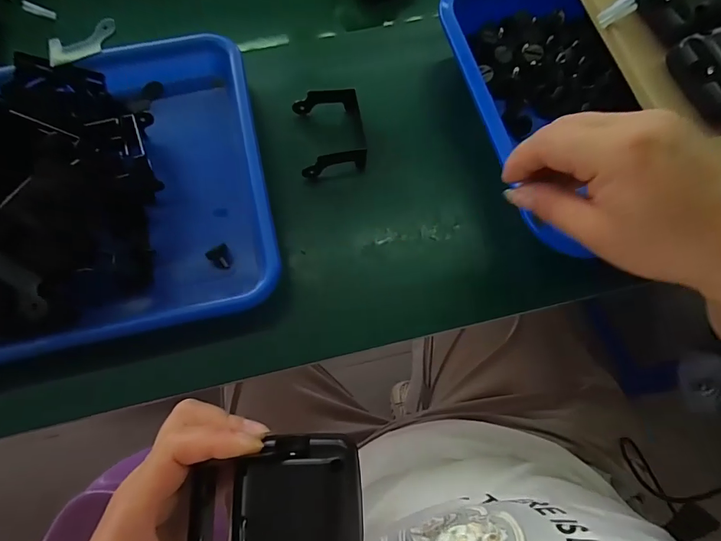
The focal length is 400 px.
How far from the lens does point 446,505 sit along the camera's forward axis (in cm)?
26.0

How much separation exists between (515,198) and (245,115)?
0.217 metres

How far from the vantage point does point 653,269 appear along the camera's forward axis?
0.189 metres

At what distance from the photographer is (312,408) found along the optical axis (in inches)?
19.42

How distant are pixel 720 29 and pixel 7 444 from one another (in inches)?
56.96

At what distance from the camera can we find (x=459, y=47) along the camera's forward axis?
0.325m

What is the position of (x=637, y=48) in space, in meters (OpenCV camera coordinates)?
(0.211, -0.169, 0.308)

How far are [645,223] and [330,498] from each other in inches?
7.65

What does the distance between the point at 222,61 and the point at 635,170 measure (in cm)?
32.6

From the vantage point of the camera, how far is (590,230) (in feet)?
0.654

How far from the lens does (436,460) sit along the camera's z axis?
0.331 m

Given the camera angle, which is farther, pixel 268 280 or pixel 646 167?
pixel 268 280

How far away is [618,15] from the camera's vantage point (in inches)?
12.18

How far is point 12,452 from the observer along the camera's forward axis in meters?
0.985

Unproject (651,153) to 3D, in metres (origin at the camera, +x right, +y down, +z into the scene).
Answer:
(0.124, -0.050, 0.172)

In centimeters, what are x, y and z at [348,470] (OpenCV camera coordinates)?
(-0.6, 10.2, 20.7)

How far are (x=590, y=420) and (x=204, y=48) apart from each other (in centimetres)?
52.1

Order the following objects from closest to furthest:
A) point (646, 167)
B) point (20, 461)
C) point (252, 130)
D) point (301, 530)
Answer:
point (646, 167), point (301, 530), point (252, 130), point (20, 461)

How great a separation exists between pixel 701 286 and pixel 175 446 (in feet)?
0.842

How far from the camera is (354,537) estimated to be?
201mm

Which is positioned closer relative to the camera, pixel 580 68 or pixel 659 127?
pixel 659 127

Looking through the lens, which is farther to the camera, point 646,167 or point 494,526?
point 494,526

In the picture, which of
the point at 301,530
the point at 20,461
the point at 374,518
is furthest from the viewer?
the point at 20,461
